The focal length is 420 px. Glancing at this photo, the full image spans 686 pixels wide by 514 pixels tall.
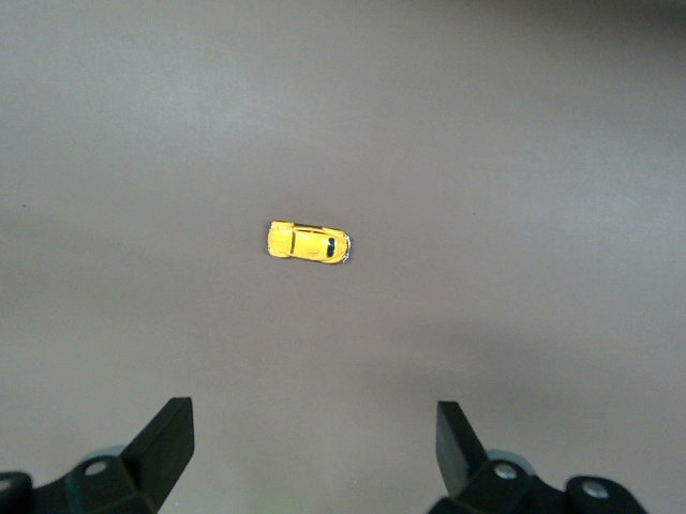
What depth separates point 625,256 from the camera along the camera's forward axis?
1.856 feet

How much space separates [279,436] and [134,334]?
0.259 meters

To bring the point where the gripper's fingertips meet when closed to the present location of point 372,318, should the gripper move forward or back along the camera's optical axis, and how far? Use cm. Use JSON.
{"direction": "forward", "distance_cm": 42.3}

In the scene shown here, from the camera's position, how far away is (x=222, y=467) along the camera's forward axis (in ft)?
2.047

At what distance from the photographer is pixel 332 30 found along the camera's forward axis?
1.753 ft

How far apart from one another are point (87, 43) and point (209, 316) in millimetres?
399

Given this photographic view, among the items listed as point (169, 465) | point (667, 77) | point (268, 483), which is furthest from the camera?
point (268, 483)

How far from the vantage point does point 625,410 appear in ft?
1.952

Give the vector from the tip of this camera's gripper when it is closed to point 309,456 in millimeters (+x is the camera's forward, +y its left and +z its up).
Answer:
(454, 44, -237)

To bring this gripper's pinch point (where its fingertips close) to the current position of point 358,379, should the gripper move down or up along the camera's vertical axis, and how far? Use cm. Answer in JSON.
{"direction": "down", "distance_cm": 11.5}

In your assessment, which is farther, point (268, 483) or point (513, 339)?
point (268, 483)

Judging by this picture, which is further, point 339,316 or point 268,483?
point 268,483

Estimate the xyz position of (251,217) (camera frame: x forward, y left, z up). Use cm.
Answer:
(57.1, 13.0, 5.6)

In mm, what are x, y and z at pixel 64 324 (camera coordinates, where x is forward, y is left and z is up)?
(598, 409, -97)

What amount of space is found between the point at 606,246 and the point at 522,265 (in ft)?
0.381

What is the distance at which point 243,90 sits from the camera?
54.8cm

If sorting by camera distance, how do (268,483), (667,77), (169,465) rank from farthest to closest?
(268,483)
(667,77)
(169,465)

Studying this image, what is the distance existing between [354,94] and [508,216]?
0.264 m

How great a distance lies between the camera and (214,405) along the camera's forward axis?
610 mm

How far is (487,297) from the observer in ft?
1.896

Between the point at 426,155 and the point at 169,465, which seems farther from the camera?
the point at 426,155

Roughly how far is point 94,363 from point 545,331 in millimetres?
653

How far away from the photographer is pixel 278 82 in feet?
1.789

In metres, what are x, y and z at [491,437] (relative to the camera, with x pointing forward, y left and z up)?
(0.606, -0.214, -0.263)

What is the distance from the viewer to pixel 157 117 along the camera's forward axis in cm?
55.5

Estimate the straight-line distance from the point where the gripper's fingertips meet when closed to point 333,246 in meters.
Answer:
0.386

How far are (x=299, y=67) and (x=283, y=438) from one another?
20.65 inches
